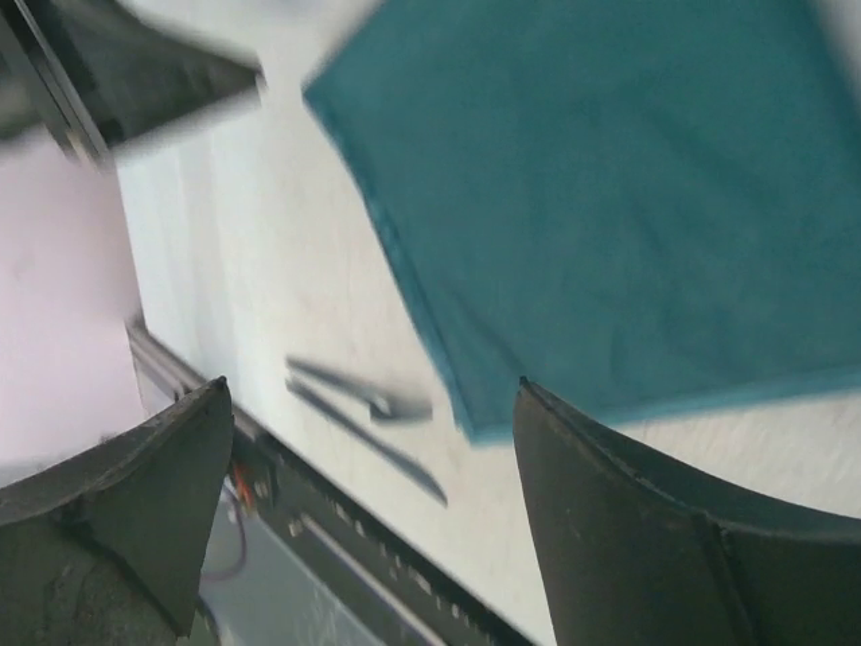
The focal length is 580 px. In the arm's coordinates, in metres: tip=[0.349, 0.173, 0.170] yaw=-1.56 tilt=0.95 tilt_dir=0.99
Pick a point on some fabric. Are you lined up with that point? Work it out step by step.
Fabric: at (639, 218)
Spot straight below the gripper: (655, 264)
Offset right in the picture ≈ -0.010 m
Offset up in the picture ≈ 0.017 m
Picture right, in the arm's axes = (cos(yaw), sin(yaw)) = (cos(-1.56), sin(-1.56)) = (0.011, -1.000)
Picture up, in the arm's axes = (-sin(yaw), cos(yaw)) = (1.000, 0.011)
Move = offset right × picture right + offset up × picture up = -0.010 × (0.011, -1.000) + 0.017 × (1.000, 0.011) = (0.017, 0.010) m
Target = tip + move = (0.349, 0.173) + (0.017, 0.010) = (0.366, 0.183) m
Distance to move = √(0.017² + 0.010²) = 0.01972 m
Lined up (within 0.02 m)? 0.01972 < 0.02, so yes
